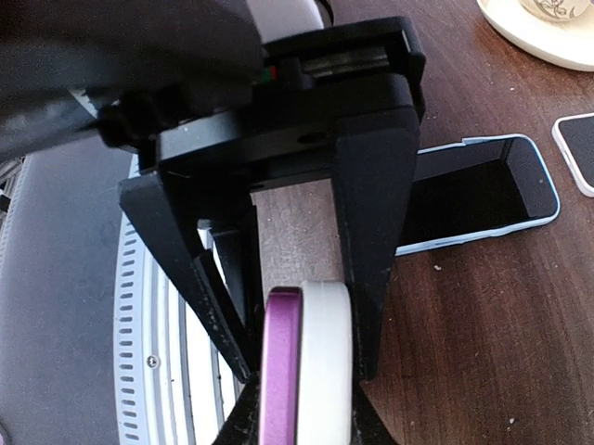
Comparing the phone near (280, 371) with the empty blue-rimmed case near (483, 195), the object at greater depth is the empty blue-rimmed case.
Along the camera's viewing axis, the point at (55, 255) is 12 inches out.
Looking at the point at (264, 13) and the point at (492, 363), the camera sits closer to the point at (264, 13).
Of the point at (397, 200) and the point at (478, 178), the more distant from the viewpoint is the point at (478, 178).
